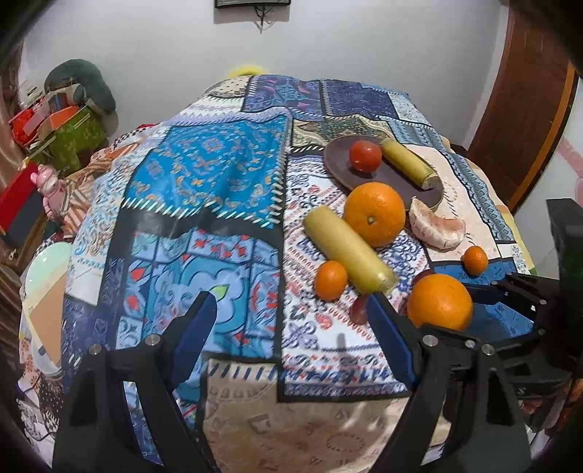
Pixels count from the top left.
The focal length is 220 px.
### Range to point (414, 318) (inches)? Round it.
6

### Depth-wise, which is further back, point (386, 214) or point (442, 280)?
point (386, 214)

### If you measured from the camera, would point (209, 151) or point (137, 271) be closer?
point (137, 271)

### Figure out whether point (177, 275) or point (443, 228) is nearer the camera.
point (177, 275)

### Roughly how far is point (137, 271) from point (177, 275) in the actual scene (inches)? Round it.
3

